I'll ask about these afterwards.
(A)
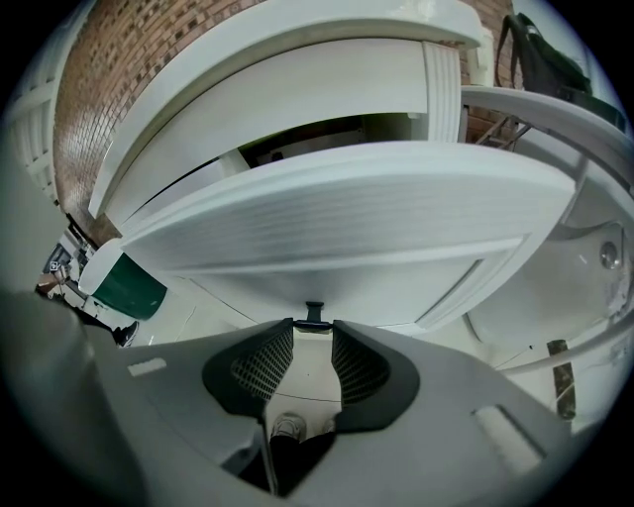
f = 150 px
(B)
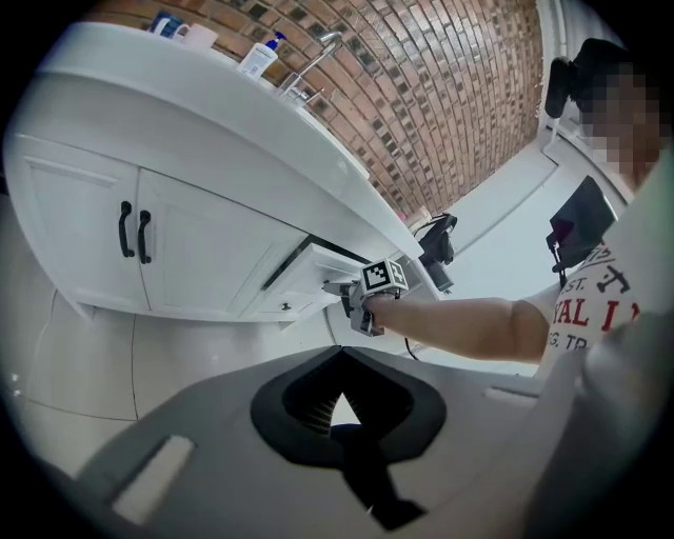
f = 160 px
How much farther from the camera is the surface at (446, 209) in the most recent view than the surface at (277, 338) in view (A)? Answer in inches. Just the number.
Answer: 56
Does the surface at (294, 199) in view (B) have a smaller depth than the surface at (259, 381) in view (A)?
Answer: No.
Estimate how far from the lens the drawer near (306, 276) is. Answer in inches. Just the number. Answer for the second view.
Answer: 16
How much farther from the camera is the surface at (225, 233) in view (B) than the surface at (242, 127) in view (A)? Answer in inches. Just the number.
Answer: 3
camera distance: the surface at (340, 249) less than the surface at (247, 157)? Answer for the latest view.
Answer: No.
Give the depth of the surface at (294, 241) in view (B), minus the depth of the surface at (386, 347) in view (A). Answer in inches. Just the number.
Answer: 10
